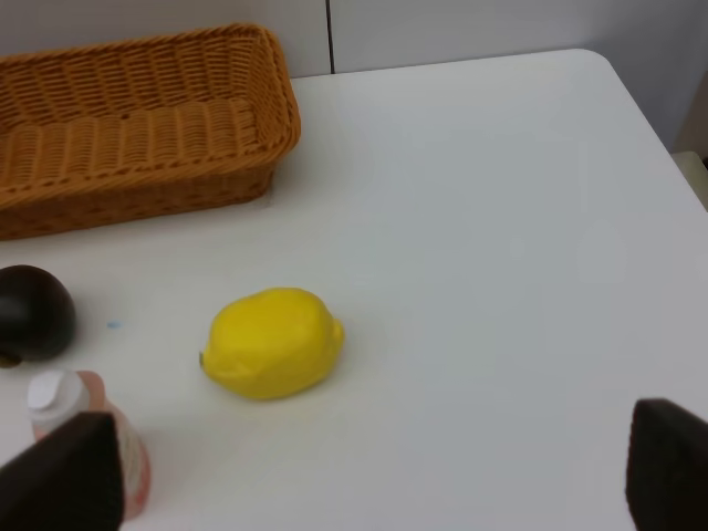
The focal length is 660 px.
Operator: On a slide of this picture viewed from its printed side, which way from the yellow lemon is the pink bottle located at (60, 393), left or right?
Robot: Left.
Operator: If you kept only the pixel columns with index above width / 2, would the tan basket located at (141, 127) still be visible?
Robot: No.
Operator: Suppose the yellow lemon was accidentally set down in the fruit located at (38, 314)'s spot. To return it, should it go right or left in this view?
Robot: Right.
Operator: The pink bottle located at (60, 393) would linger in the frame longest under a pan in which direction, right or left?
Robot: Left.
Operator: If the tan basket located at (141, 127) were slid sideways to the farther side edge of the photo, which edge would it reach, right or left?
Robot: Right.
